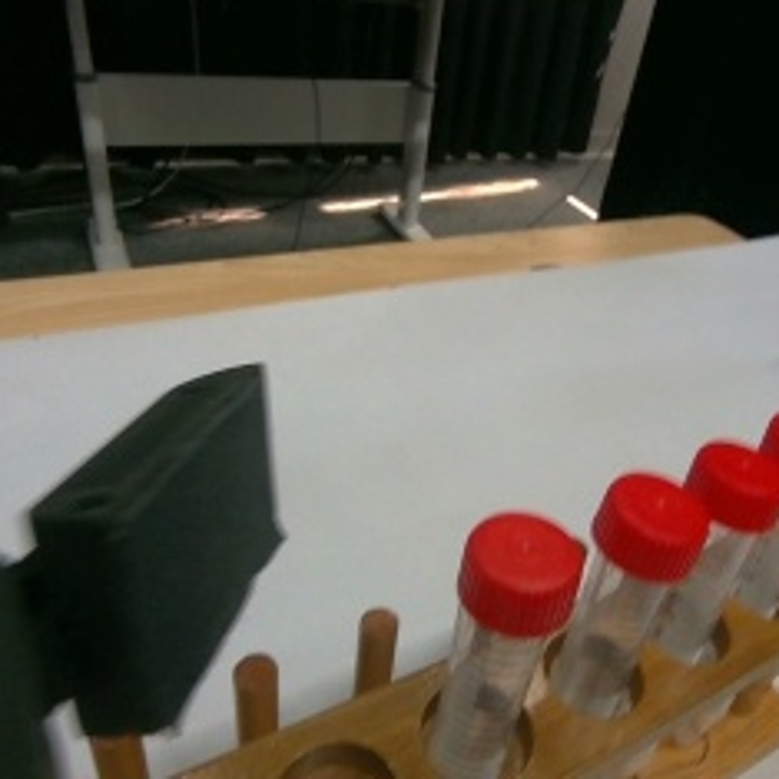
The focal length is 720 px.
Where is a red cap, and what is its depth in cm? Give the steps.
Pixel: (525, 558)
Opposite edges: (506, 635), (533, 515)
Span in pixels = √((533 - 506)² + (635 - 515)²) = 123 px
Actual span ≈ 2.1 cm
Depth = focal length · actual span / span in pixels = 720 · 2.1 / 123 = 12.3 cm
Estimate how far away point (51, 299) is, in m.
0.417
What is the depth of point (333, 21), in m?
2.002
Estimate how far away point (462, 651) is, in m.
0.130
